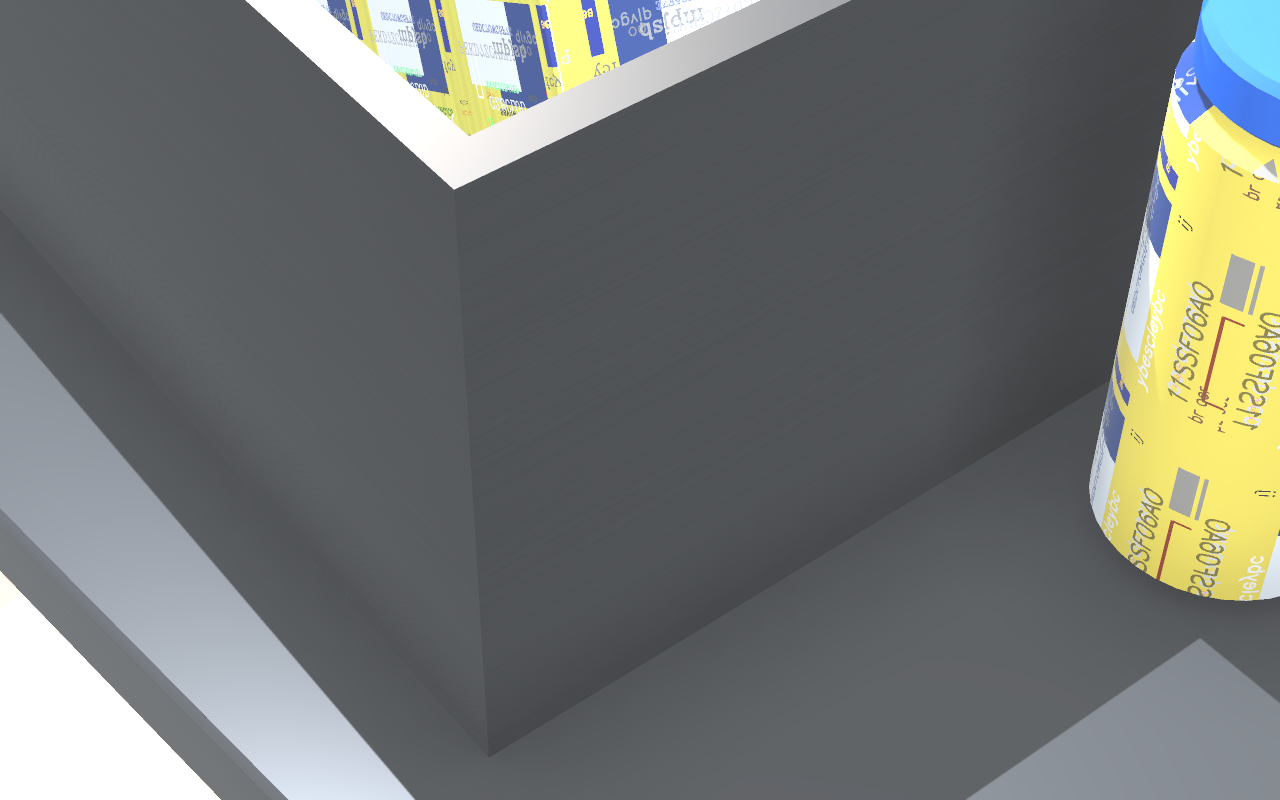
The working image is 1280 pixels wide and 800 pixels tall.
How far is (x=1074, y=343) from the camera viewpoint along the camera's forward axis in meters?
0.61

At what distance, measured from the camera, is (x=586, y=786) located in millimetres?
541

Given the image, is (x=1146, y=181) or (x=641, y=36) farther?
(x=1146, y=181)

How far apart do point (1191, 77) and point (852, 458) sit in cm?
12.5

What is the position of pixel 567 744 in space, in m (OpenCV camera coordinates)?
(-0.017, 0.079, 0.549)

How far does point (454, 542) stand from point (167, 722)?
11.3 cm

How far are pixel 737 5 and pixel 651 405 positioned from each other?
104mm

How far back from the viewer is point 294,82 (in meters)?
0.46

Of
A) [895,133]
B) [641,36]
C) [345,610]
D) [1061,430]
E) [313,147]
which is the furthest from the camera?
[1061,430]

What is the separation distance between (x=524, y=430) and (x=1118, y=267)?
0.626ft

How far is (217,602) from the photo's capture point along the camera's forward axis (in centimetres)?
57.8

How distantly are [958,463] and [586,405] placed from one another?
150 millimetres

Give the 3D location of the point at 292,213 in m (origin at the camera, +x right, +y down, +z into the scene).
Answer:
(-0.072, -0.039, 0.495)

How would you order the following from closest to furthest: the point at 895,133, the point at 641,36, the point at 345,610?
the point at 895,133
the point at 641,36
the point at 345,610

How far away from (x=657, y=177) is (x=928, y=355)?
12.8cm

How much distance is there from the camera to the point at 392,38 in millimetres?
604

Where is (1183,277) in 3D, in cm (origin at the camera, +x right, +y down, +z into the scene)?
(11.8, -2.7, 51.9)

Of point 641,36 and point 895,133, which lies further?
point 641,36

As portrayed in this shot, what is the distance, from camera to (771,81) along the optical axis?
1.526 ft

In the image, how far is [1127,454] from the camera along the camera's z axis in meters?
0.56

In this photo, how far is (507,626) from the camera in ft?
1.70

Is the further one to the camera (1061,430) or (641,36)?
(1061,430)

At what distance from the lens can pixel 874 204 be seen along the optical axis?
513mm
